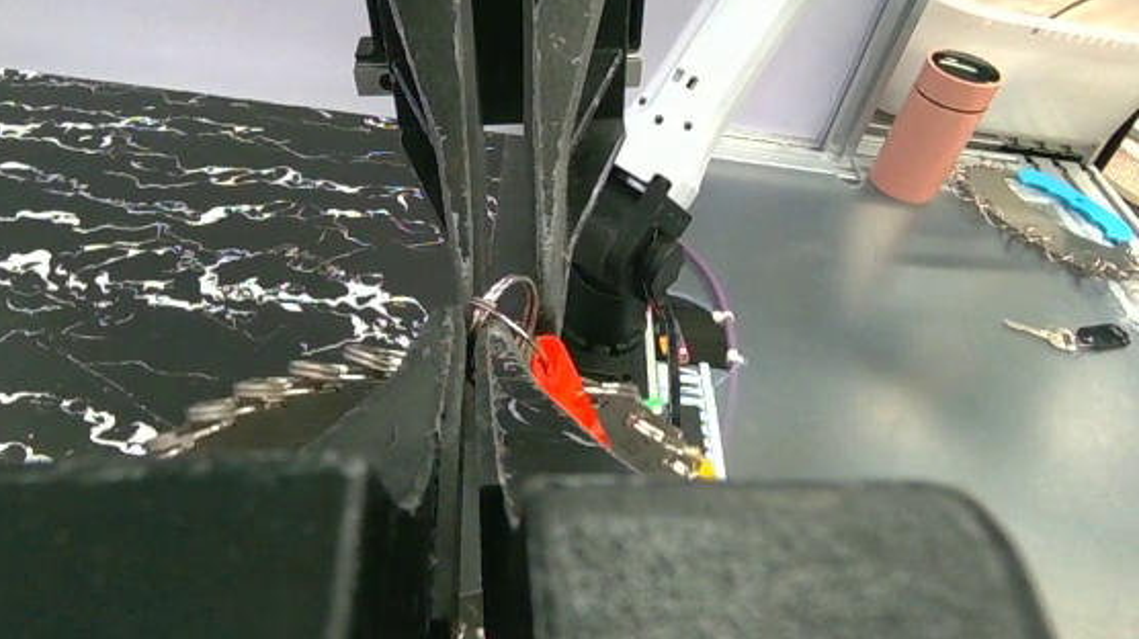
Operator: Tell me the distance from the viewpoint to the pink bottle at [935, 121].
Robot: About 71.0 cm
Operator: Before I pick it up, is the pink bottle at [935, 121] wider than 3 cm? Answer yes or no.
Robot: Yes
Operator: how long is the pink bottle at [935, 121] actually, not in the image
Robot: About 14.5 cm
